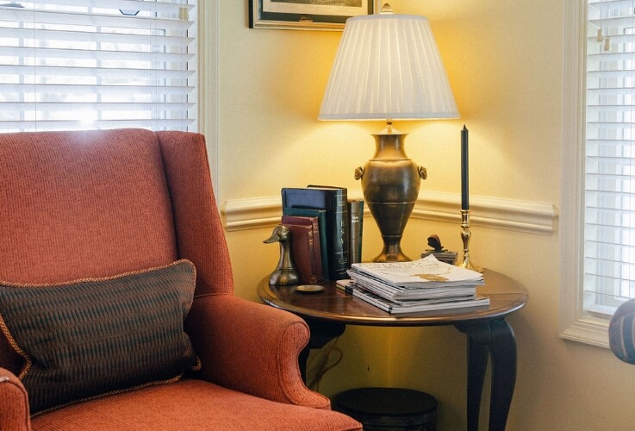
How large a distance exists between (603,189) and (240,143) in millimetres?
1038

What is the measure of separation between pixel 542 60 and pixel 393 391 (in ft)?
3.65

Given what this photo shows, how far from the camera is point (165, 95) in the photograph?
2283 mm

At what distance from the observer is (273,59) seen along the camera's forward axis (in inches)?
95.7

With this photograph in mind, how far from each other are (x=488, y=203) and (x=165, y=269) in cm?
101

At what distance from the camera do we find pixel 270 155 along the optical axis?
96.6 inches

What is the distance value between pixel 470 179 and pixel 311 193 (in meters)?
0.54

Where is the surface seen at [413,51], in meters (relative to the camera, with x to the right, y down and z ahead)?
(0.27, -0.45, 2.19)

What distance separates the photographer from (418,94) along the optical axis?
2.17 meters

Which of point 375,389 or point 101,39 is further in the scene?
point 375,389

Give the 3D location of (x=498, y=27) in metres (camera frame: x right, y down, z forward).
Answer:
(0.52, -0.55, 2.29)

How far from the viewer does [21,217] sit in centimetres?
172

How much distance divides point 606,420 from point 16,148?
1606 millimetres

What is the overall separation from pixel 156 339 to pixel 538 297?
110 centimetres

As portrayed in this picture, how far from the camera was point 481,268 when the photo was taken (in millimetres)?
2264

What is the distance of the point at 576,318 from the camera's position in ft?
6.94

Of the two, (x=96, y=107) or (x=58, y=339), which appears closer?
(x=58, y=339)

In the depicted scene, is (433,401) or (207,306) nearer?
(207,306)

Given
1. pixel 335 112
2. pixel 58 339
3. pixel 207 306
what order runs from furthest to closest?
pixel 335 112 → pixel 207 306 → pixel 58 339

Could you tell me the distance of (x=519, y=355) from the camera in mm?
2283

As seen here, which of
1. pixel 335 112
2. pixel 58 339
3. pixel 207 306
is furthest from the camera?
pixel 335 112

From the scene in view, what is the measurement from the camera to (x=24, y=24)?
2031 millimetres

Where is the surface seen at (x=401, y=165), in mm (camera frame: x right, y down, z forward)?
(238, -142, 2238)
